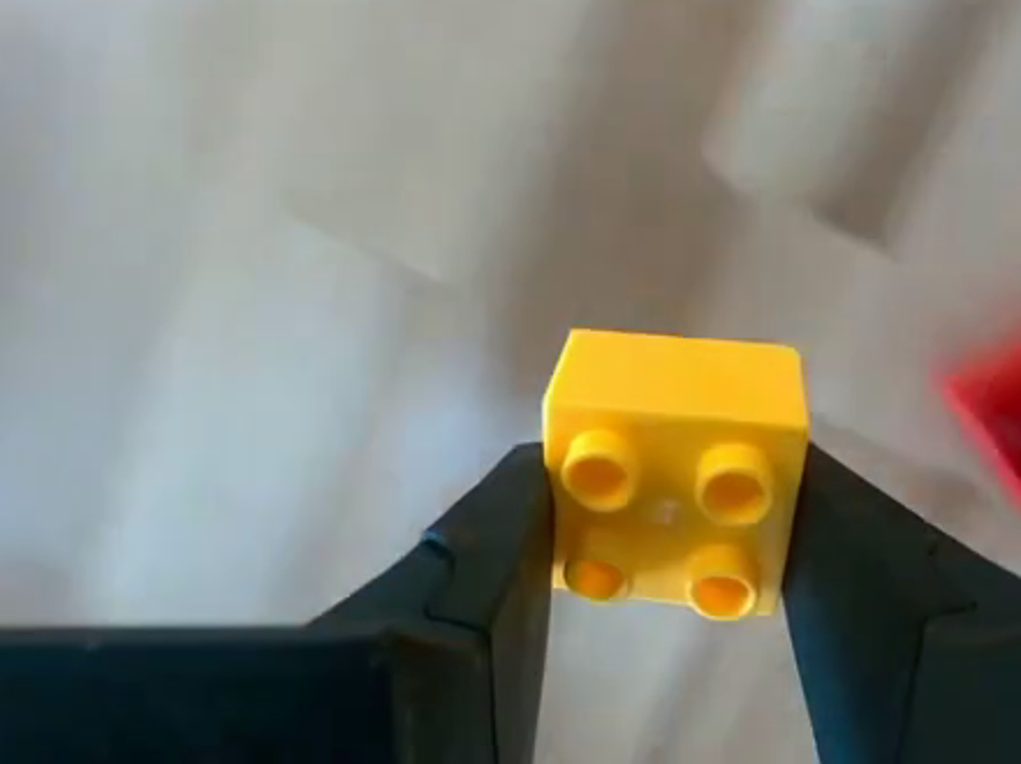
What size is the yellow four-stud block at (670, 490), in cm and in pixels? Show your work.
Physical size ≈ 3.4 cm
Opposite edges: (662, 603), (682, 338)
Size in pixels = √((682 - 662)² + (603 - 338)²) = 266 px
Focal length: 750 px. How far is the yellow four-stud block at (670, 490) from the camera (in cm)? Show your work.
Distance from the camera = focal length · physical size / size in pixels = 750 · 3.4 / 266 = 9.6 cm
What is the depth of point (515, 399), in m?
0.186
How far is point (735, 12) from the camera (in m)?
0.166
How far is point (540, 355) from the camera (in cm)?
18.4
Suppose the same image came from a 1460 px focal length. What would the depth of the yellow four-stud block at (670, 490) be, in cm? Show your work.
Distance from the camera = focal length · physical size / size in pixels = 1460 · 3.4 / 266 = 18.7 cm
